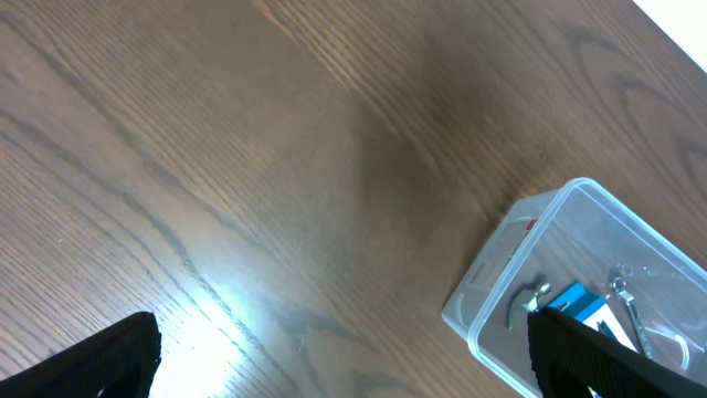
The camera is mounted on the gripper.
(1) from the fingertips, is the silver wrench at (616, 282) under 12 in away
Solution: Nope
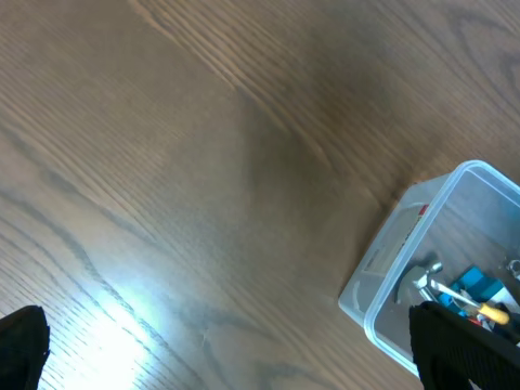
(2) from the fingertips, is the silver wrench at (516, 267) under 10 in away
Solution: Nope
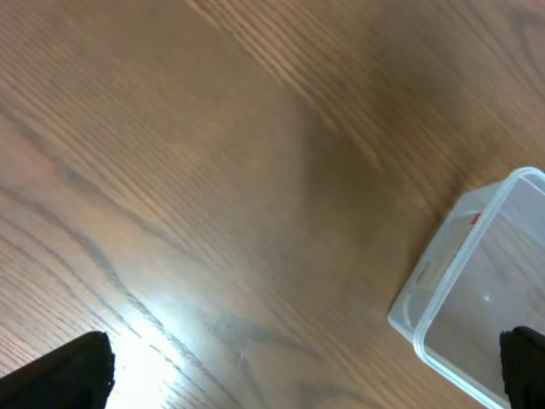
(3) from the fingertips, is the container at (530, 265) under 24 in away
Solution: Yep
